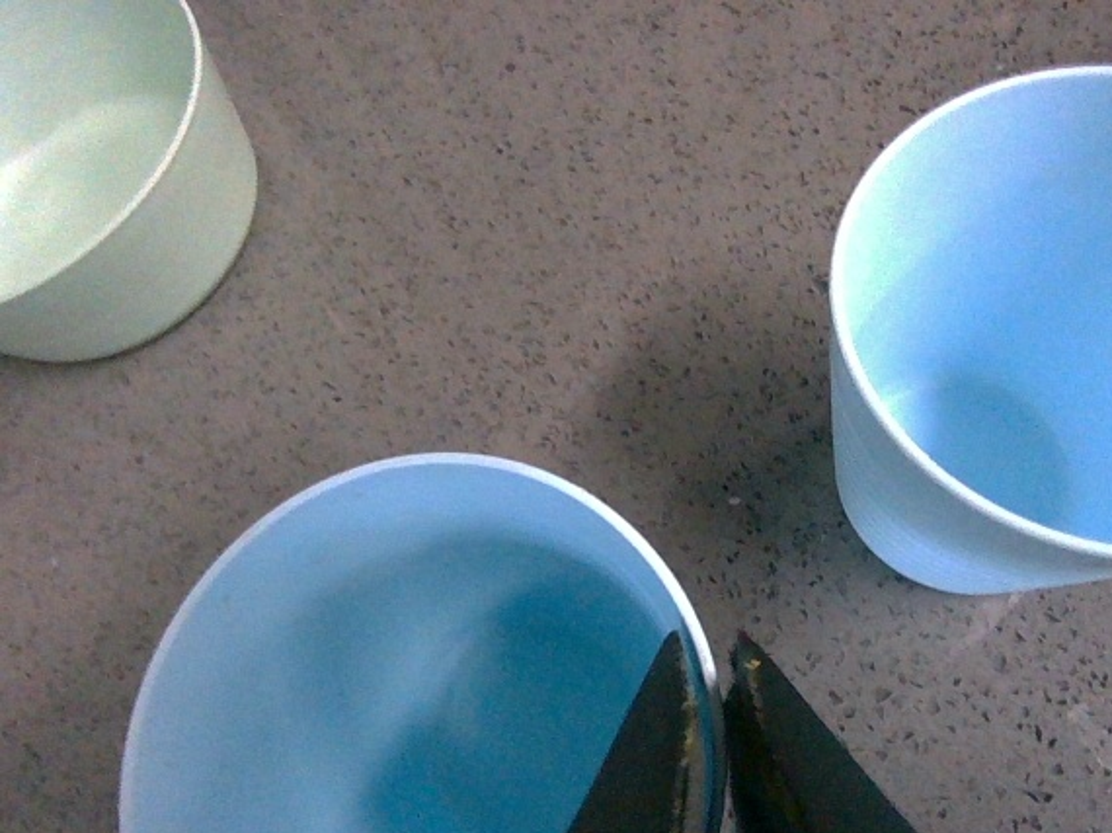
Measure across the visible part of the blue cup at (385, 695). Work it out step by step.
Real size ≈ 7.2 cm
Edges: (139, 695), (716, 695)
Size in the image = 716 - 139 = 577 px
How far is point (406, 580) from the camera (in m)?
0.14
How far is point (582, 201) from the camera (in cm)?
21.8
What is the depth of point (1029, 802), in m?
0.16
